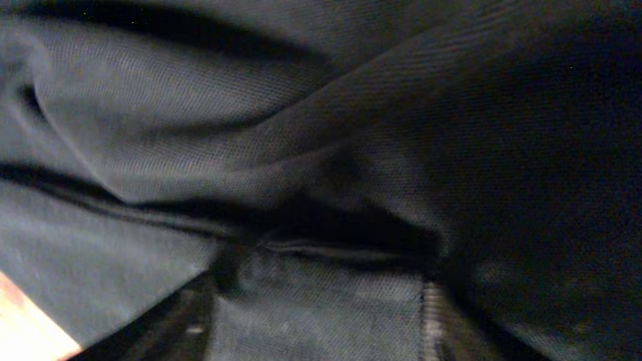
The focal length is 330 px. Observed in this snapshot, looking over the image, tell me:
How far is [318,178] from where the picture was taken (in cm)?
9.0

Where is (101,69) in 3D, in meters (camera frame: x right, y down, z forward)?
(-0.060, -0.030, 0.089)

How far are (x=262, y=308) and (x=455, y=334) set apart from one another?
0.172 feet

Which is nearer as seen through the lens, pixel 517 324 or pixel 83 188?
pixel 517 324

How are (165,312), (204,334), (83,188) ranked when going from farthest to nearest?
1. (83,188)
2. (204,334)
3. (165,312)

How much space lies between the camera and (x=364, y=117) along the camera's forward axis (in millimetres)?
78

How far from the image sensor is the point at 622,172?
70mm

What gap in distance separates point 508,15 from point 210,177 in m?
0.08

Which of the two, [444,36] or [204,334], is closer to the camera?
[444,36]

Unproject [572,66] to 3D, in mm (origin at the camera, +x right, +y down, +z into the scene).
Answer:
(54, -24, 68)

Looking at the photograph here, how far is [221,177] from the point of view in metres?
0.09

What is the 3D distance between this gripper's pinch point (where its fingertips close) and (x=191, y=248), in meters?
0.04

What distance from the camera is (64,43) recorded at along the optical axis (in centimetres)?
9.0

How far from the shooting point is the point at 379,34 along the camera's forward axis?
7.7 centimetres

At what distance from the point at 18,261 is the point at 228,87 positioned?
13.8 centimetres

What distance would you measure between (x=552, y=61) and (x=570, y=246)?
0.141 ft

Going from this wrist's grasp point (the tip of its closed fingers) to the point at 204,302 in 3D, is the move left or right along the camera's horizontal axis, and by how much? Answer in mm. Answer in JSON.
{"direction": "left", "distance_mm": 31}

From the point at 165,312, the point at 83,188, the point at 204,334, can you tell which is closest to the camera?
the point at 165,312

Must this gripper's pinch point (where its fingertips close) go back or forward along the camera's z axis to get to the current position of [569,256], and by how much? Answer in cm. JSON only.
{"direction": "back", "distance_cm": 1.7}

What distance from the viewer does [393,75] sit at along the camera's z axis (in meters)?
0.07

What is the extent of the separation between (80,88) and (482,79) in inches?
4.31

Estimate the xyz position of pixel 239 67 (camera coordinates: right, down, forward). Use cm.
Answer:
(-2.0, -2.8, 8.1)

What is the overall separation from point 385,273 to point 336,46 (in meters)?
0.06

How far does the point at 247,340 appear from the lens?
10.1cm

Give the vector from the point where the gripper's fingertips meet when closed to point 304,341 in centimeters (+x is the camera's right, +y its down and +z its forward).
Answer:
(-0.4, 1.3, 0.1)

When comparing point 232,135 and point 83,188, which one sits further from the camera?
point 83,188

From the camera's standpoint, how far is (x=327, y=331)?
91mm
